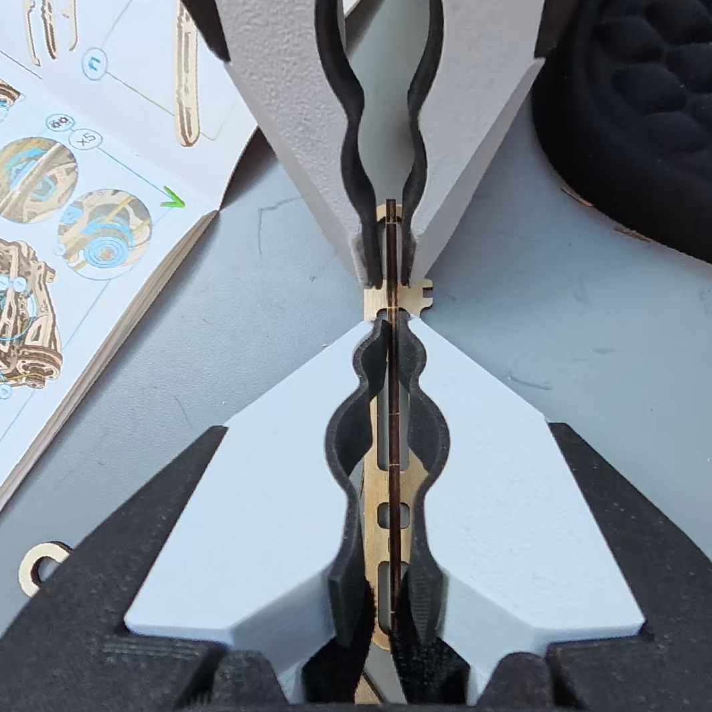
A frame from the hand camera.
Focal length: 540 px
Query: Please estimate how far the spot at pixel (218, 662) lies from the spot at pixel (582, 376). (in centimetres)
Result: 12.6 centimetres
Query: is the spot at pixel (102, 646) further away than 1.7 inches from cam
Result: Yes
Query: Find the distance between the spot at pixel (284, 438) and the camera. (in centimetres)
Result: 9.4 centimetres
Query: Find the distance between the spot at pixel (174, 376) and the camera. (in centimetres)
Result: 17.4 centimetres
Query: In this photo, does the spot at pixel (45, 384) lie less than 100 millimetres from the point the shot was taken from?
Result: No
